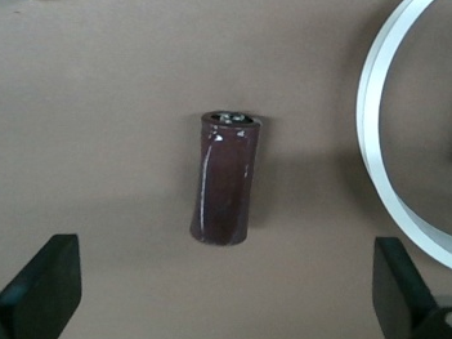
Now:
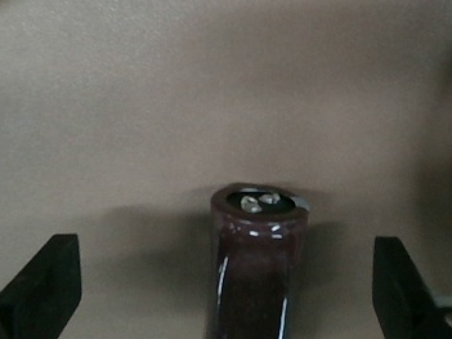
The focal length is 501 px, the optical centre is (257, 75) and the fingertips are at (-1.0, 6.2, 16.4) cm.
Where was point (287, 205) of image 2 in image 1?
[249, 121]
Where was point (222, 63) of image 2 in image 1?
[211, 34]
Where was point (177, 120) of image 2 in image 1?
[181, 69]
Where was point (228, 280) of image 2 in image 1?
[209, 163]
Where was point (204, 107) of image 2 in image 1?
[199, 61]
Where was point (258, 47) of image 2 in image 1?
[233, 24]
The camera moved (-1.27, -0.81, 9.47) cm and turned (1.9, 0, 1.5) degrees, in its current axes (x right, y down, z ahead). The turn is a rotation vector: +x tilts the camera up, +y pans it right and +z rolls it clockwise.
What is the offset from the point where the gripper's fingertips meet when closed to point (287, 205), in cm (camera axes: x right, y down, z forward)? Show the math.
In image 1: (249, 121)
Lens distortion: small
Without the rotation = (249, 121) rotated by (-1.9, 0, -1.5) degrees = (250, 138)
Parallax in y = 138 - 205 = -67 px
Pixels from centre = 138 - 75 = 63 px
Depth = (focal length * move down - pixels from centre * move ahead) / parallax = (501 * (-0.81) - 63 * 9.47) / (-67) = (-405.81 - 596.61) / (-67) = -1002.42 / (-67) = 15.0 cm
Right of the camera = (x - centre x) * depth / focal length = (287 - 257) * 15.0 / 501 = 0.9 cm
Down from the camera = (y - centre y) * depth / focal length = (205 - 75) * 15.0 / 501 = 3.9 cm
Offset = (right, down, depth) - fingertips = (0.9, 3.9, 15.0) - (-1.0, 6.2, 16.4) = (1.9, -2.3, -1.4) cm
Is that point where the fingertips would close? no
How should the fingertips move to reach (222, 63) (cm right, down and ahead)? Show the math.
In image 1: (211, 34)
Lens distortion: small
Without the rotation = (211, 34) rotated by (-1.9, 0, -1.5) degrees = (210, 52)
Parallax in x = 210 - 222 = -12 px
Pixels from centre = 210 - 257 = -47 px
Depth = (focal length * move right - pixels from centre * move ahead) / parallax = (501 * (-1.27) - (-47) * 9.47) / (-12) = (-636.27 - (-445.09)) / (-12) = -191.18 / (-12) = 15.9 cm
Right of the camera = (x - centre x) * depth / focal length = (222 - 257) * 15.9 / 501 = -1.1 cm
Down from the camera = (y - centre y) * depth / focal length = (63 - 75) * 15.9 / 501 = -0.4 cm
Offset = (right, down, depth) - fingertips = (-1.1, -0.4, 15.9) - (-1.0, 6.2, 16.4) = (-0.1, -6.6, -0.5) cm
Is that point where the fingertips would close? no
